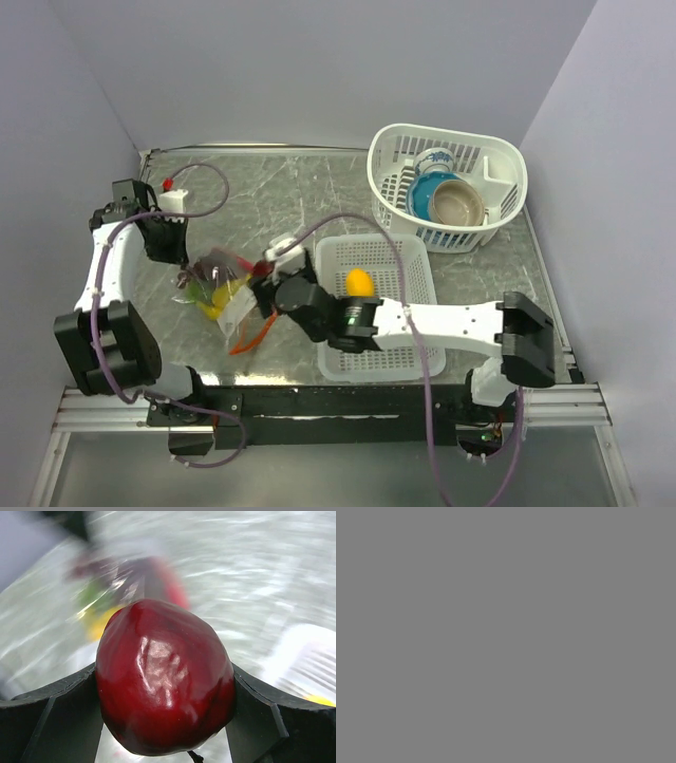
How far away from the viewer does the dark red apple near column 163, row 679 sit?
Approx. 8.2 cm.
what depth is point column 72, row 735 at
Approx. 8.7 cm.
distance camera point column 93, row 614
Approx. 41.1 cm.
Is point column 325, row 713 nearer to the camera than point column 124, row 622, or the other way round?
Point column 325, row 713.
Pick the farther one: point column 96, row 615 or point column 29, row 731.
Point column 96, row 615.
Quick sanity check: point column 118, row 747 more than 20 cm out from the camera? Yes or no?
Yes.
